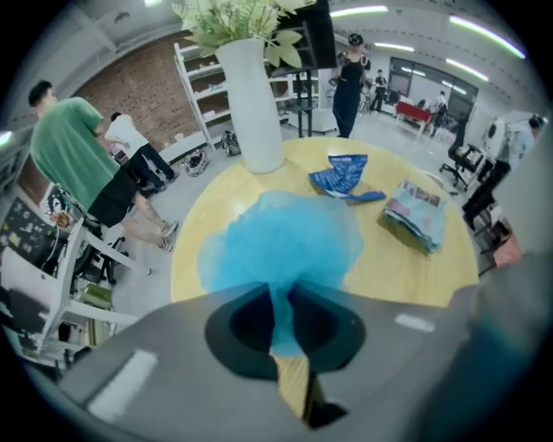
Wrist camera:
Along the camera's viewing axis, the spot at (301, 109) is 45.6 inches out.
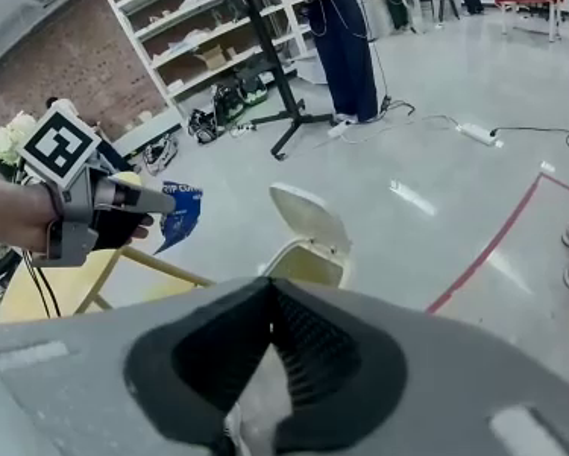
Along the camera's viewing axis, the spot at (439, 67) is 66.0 inches out.
